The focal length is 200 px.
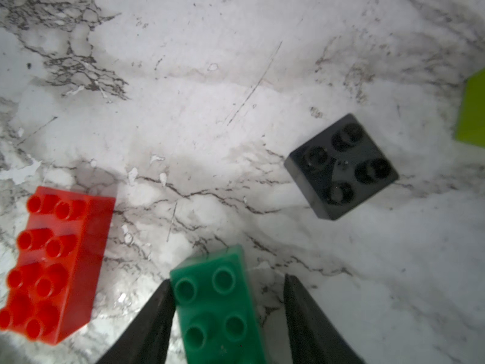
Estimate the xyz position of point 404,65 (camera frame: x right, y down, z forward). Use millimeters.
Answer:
(81, -54, 107)

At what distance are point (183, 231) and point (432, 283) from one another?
0.376ft

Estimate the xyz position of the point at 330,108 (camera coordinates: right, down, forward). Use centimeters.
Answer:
(4.4, -3.5, 10.7)

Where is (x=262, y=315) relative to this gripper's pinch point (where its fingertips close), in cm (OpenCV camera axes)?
(1.5, 1.0, 0.2)

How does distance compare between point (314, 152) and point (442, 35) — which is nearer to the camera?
point (314, 152)

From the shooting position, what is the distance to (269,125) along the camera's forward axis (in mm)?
108

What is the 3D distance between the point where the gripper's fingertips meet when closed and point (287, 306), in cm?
2.7

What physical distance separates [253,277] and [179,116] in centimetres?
8.8

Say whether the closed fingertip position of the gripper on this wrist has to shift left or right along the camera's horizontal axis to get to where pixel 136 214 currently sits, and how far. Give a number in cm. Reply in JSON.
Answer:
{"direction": "left", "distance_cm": 5.2}

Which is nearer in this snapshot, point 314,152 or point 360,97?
point 314,152

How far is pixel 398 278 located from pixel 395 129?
64mm

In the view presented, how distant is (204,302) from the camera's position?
8.0cm

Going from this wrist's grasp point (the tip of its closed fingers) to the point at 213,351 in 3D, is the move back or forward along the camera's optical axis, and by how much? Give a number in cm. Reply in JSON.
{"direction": "back", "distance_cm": 1.7}

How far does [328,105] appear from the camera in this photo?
0.107 meters

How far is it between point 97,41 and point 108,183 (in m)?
0.087

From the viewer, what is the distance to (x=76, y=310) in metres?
0.095

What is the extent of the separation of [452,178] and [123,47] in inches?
7.36

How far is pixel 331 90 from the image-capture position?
0.108m

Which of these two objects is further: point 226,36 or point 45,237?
point 226,36

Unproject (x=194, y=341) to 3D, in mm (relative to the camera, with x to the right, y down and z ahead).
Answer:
(-19, 57, 79)

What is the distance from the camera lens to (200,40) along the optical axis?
11.7 cm

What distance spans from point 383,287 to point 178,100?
0.437 ft

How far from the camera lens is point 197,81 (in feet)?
0.374

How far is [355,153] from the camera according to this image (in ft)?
0.281

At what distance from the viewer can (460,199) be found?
0.098 m
